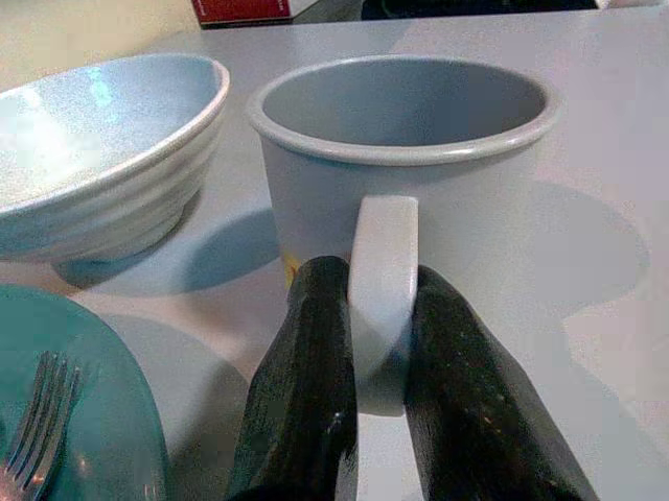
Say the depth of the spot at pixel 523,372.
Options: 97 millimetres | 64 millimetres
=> 64 millimetres
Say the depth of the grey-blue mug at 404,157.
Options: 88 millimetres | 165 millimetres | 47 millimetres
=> 88 millimetres
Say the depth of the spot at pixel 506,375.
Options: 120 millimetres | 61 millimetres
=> 61 millimetres
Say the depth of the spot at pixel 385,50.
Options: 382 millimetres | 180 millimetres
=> 382 millimetres
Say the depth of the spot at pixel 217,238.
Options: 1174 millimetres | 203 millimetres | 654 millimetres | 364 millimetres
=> 203 millimetres
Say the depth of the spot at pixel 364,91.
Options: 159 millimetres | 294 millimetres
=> 159 millimetres
